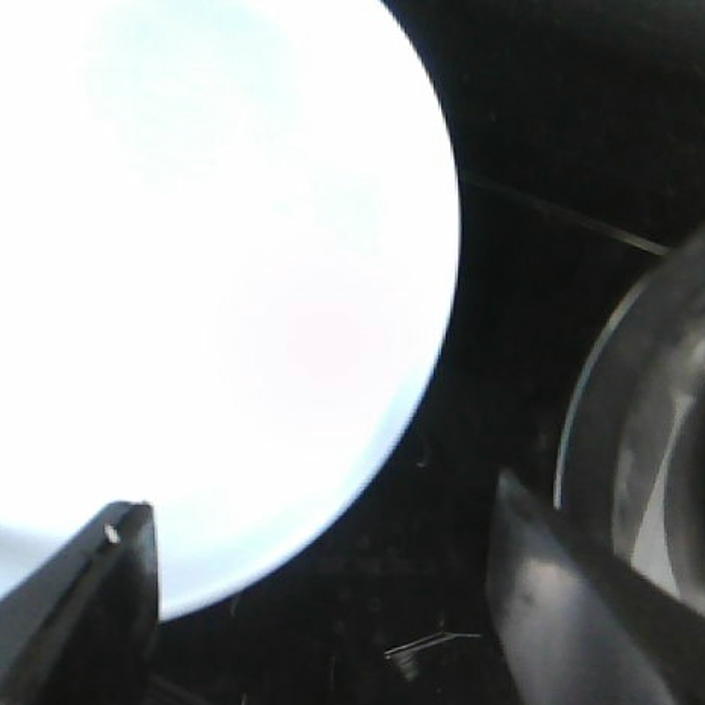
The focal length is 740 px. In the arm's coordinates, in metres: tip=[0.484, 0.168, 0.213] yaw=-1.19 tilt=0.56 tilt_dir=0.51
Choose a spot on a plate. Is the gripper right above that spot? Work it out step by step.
Plate: pixel (114, 273)
Spot straight below the gripper: (347, 528)
Offset right in the image ≈ -0.061 m
Offset up in the image ≈ 0.069 m
Image right, in the arm's axes = (cos(yaw), sin(yaw)) = (cos(-1.19), sin(-1.19)) = (0.372, -0.928)
Image up, in the arm's axes = (-sin(yaw), cos(yaw)) = (0.928, 0.372)
Move = offset right · image right + offset up · image up = -0.061 · (0.372, -0.928) + 0.069 · (0.928, 0.372) = (0.041, 0.082) m
Target = tip + move = (0.484, 0.168) + (0.041, 0.082) = (0.525, 0.250) m
Distance to move = √(0.041² + 0.082²) = 0.092 m
Lined up (within 0.02 m)? 0.092 ≥ 0.02, so no
